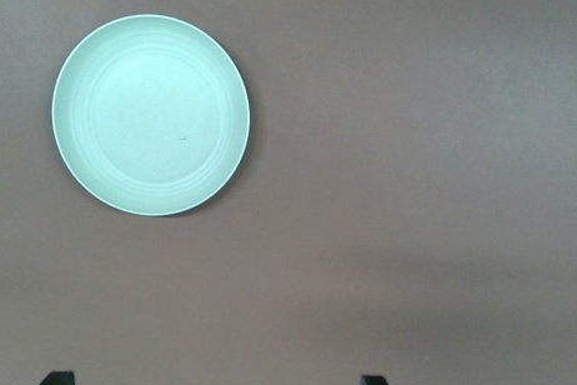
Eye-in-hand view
breadth of the round pale green matte plate: 225 mm
